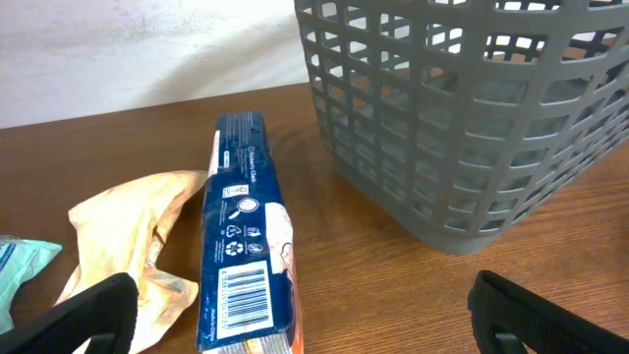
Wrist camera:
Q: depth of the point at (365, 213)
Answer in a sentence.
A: I'd estimate 332mm.
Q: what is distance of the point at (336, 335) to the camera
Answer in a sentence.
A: It's roughly 237mm from the lens.
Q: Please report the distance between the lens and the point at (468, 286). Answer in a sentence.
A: I'd estimate 87mm.
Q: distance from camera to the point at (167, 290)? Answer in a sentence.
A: The camera is 251mm from the point at (167, 290).
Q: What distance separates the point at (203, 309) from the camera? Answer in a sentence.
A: I'd estimate 182mm.
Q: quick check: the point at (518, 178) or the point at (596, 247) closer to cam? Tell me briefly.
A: Closer: the point at (518, 178)
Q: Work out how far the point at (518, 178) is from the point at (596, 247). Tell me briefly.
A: Estimated: 147mm.
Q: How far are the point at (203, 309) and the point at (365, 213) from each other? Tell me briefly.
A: Just about 193mm.
